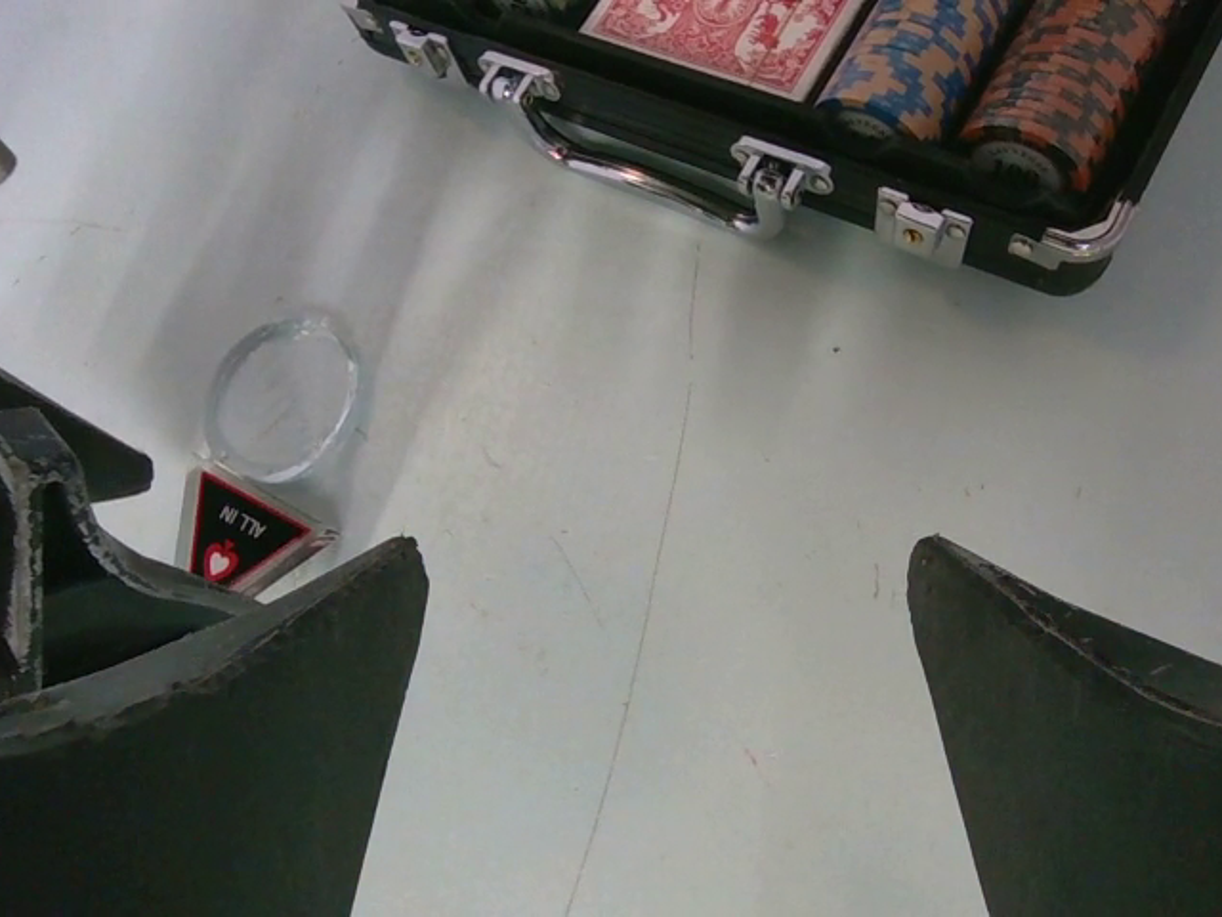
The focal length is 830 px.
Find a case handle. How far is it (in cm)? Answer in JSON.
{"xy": [779, 172], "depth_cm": 25.0}
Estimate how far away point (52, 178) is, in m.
0.38
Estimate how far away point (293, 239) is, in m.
0.34
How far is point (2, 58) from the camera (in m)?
0.42
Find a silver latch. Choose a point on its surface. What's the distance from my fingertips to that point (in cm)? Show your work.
Where the fingertips would meet: at (661, 558), depth ≈ 14.9 cm
Silver latch: at (925, 230), depth ≈ 23.2 cm
Ahead = object depth - fingertip depth = 23.2 - 14.9 = 8.3 cm
Right of the fingertips ≈ 7.4 cm
Down from the fingertips ≈ -8.3 cm
Straight-line distance = √(ahead² + right² + down²) = √(8.3² + 7.4² + (-8.3)²) = 13.9 cm
